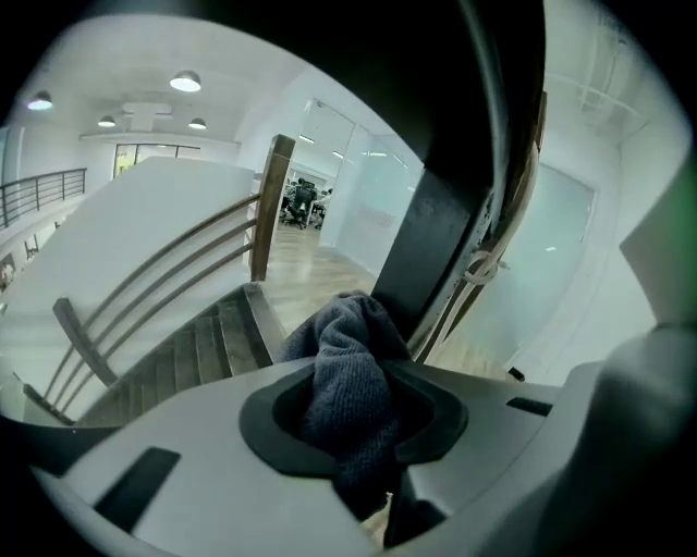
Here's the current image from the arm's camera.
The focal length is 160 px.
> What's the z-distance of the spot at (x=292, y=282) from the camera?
~1.71 m
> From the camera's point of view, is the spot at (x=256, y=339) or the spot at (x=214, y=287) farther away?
the spot at (x=214, y=287)
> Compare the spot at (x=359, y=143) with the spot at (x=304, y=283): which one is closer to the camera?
the spot at (x=304, y=283)
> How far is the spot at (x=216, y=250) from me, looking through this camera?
~1.16 m
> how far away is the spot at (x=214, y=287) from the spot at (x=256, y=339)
~0.68 m
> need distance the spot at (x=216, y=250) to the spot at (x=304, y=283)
~0.93 m
